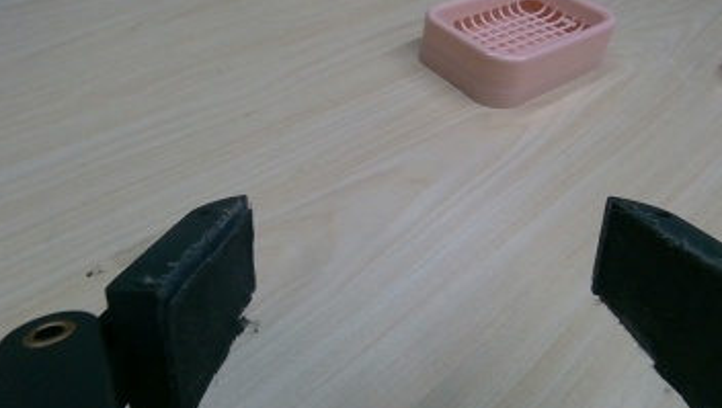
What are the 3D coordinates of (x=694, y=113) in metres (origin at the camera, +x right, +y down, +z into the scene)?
(0.220, -0.060, 0.278)

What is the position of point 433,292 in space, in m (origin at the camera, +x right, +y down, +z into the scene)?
(0.032, 0.038, 0.193)

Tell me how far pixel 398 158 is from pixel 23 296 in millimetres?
181

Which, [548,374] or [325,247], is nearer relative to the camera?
[548,374]

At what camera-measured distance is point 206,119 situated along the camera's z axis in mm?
267

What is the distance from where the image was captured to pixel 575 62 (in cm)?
28.6

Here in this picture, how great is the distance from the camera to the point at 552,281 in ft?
0.643

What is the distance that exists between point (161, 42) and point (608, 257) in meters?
0.328

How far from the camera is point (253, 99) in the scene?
281 mm

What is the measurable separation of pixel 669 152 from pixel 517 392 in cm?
18.4

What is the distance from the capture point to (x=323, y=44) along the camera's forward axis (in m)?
0.325

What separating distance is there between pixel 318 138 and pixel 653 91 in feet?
0.763

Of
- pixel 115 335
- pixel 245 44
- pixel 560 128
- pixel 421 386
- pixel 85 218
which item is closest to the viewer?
pixel 115 335

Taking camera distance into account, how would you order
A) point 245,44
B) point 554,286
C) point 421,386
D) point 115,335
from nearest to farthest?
point 115,335 → point 421,386 → point 554,286 → point 245,44

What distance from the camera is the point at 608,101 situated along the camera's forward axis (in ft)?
0.937

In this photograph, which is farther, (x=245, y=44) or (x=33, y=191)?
(x=245, y=44)

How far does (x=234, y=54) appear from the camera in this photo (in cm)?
31.4

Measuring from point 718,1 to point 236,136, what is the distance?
0.455 meters

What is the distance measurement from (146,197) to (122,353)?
0.582 feet

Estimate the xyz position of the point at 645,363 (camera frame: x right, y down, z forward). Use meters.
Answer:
(0.113, 0.064, 0.172)

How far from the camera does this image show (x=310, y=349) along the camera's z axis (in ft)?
0.579

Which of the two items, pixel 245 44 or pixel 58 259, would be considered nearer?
pixel 58 259

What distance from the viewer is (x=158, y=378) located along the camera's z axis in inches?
2.62
